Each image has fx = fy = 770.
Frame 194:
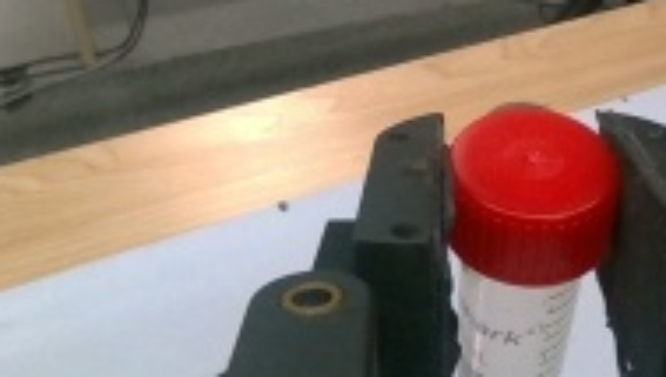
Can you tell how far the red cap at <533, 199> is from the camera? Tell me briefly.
9 centimeters.
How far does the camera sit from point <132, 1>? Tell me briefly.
About 179 centimeters.
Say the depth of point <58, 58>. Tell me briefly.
164 centimeters or so.
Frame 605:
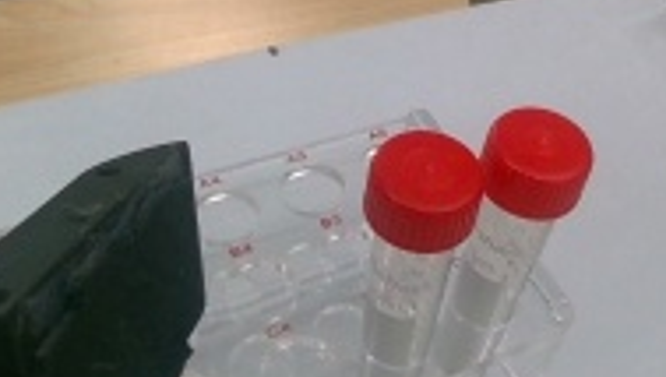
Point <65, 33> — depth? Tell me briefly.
About 39 centimeters from the camera.
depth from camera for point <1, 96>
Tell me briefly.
Around 35 centimeters.
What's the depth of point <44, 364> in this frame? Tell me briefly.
Roughly 7 centimeters from the viewpoint.
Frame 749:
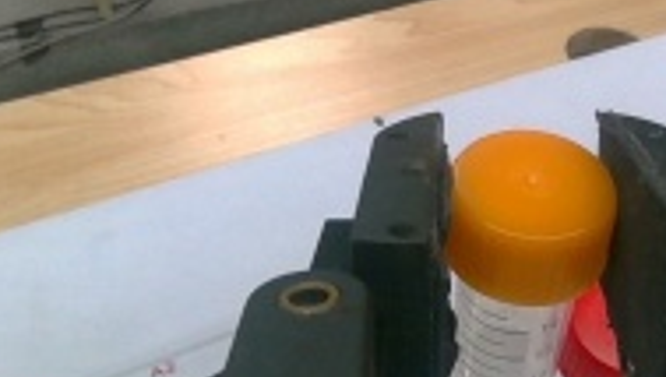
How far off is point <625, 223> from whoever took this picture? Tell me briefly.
About 9 centimeters from the camera.
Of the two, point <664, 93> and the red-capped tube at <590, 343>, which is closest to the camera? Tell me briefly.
The red-capped tube at <590, 343>, by the look of it.
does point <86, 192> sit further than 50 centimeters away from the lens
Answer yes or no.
No
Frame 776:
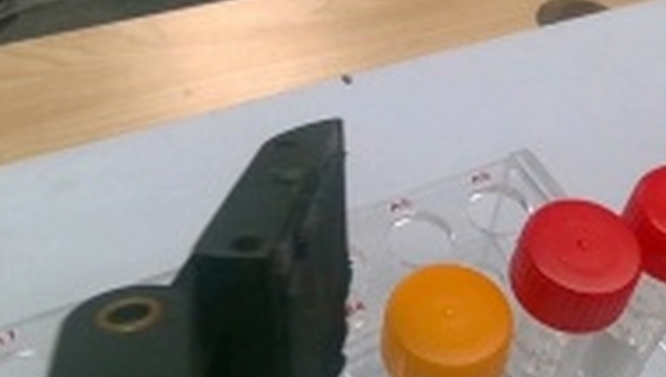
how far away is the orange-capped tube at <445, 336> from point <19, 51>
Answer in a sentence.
It's about 33 centimeters.
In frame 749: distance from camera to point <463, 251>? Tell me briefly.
Maybe 10 centimeters.
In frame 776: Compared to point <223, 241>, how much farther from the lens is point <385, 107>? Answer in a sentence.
Point <385, 107> sits 25 centimeters further back.
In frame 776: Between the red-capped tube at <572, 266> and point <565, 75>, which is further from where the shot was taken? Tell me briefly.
point <565, 75>
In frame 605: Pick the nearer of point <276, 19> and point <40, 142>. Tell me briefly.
point <40, 142>
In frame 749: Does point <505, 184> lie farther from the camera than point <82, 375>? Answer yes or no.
No
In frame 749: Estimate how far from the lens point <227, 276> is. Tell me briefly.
29 centimeters, roughly.
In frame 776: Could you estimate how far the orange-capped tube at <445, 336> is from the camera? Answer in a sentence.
I'd estimate 12 centimeters.
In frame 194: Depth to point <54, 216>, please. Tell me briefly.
Roughly 39 centimeters from the viewpoint.
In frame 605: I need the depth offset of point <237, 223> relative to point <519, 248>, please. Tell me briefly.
By about 4 centimeters.
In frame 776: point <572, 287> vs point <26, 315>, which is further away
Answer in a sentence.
Point <26, 315> is more distant.
